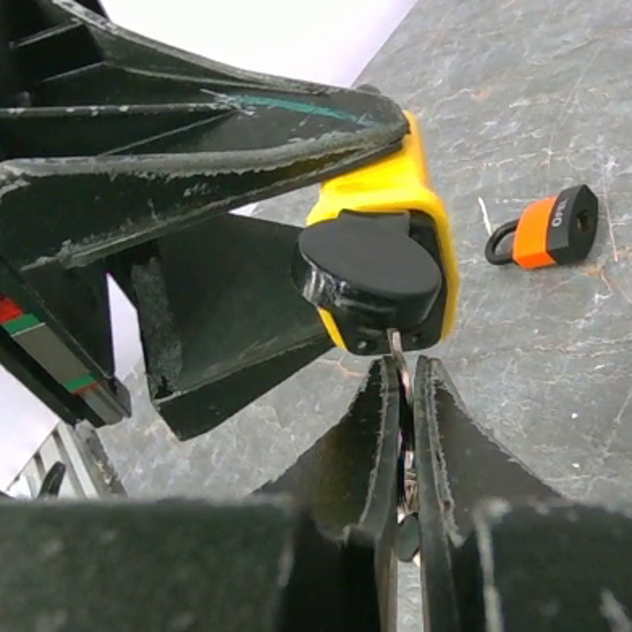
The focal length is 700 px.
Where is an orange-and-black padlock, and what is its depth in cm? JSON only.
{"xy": [550, 233], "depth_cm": 38.9}
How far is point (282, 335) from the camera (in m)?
0.18
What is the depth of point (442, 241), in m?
0.14
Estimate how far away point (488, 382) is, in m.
0.38
